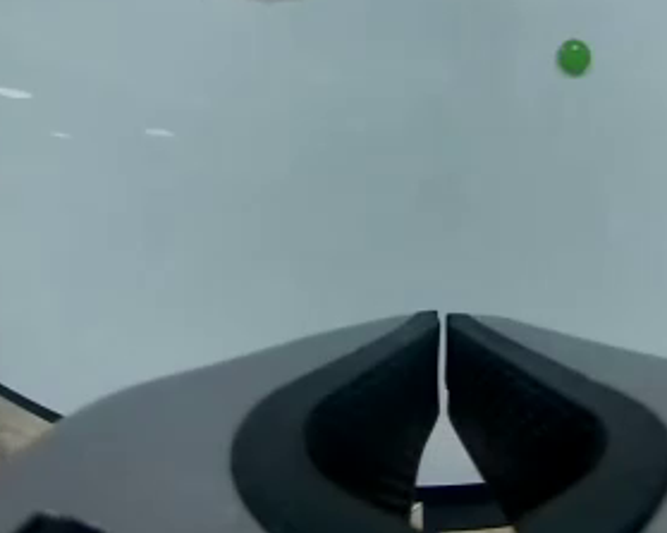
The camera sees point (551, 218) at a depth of 26.3cm.
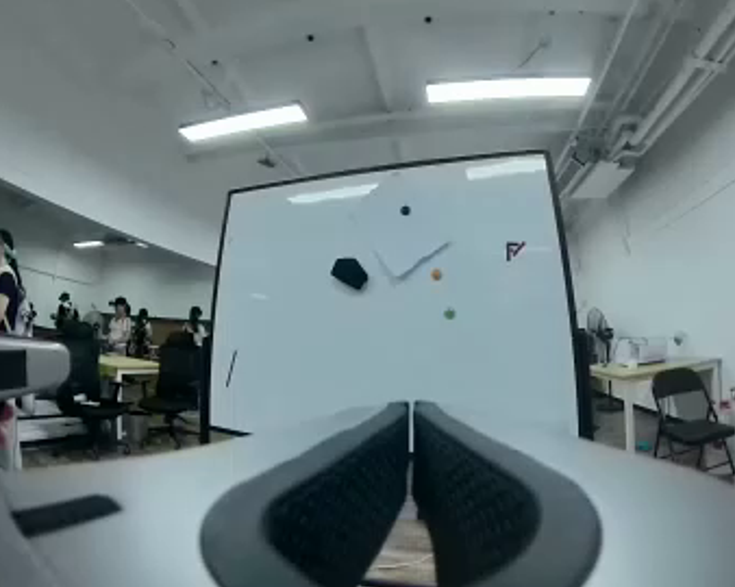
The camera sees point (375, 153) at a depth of 423.7cm.
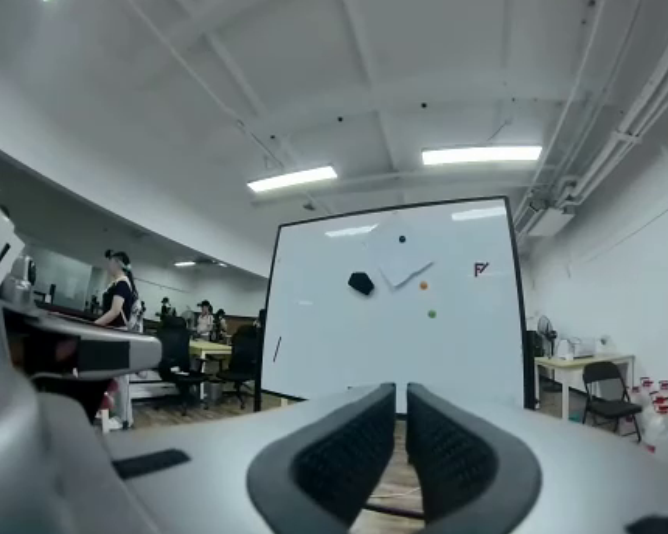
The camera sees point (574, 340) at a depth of 220.7cm.
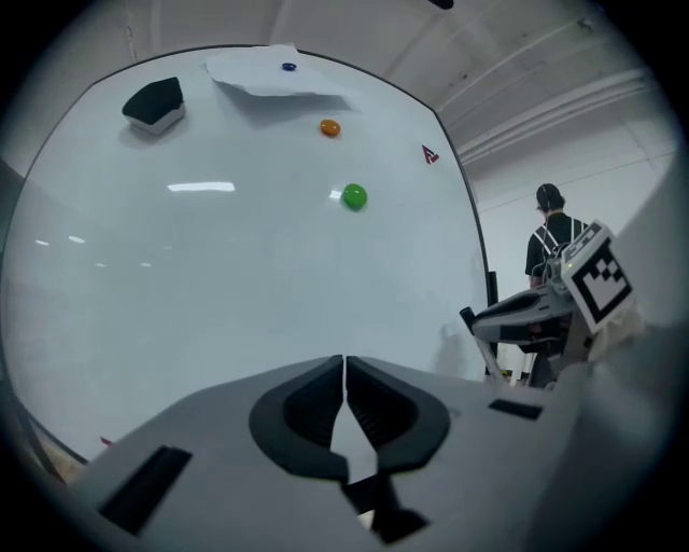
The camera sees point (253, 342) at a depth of 12.7cm.
